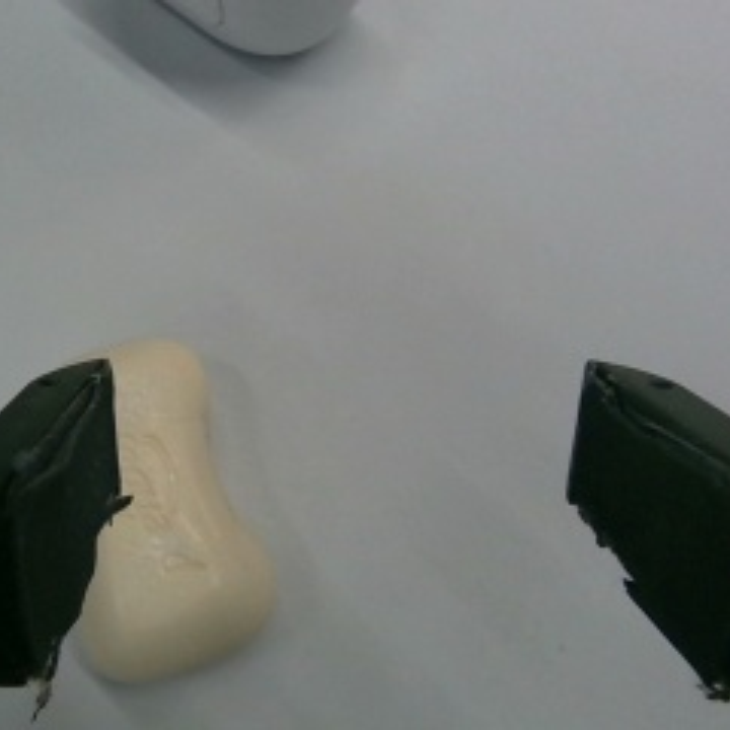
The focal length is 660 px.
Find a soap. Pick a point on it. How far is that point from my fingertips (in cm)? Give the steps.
Where the fingertips would meet: at (340, 403), depth ≈ 11.2 cm
Soap: at (177, 600), depth ≈ 16.1 cm
Ahead = object depth − fingertip depth = 16.1 − 11.2 = 4.9 cm
Right of the fingertips ≈ -3.6 cm
Down from the fingertips ≈ 5.1 cm
Distance = √(ahead² + right² + down²) = √(4.9² + (-3.6)² + 5.1²) = 7.9 cm
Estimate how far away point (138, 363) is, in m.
0.19
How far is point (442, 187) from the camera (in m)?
0.26
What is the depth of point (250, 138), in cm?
26.9
